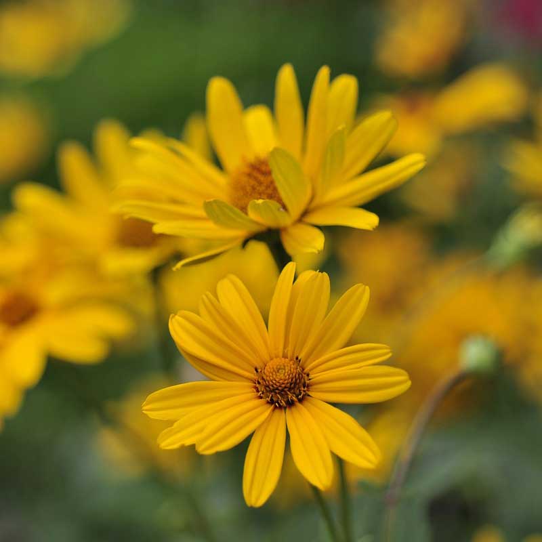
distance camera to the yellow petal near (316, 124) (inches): 10.2
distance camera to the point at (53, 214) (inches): 13.1
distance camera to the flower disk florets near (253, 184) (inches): 10.4
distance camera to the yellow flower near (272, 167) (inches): 9.4
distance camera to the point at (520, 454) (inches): 13.2
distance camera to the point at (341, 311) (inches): 8.9
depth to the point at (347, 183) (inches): 9.8
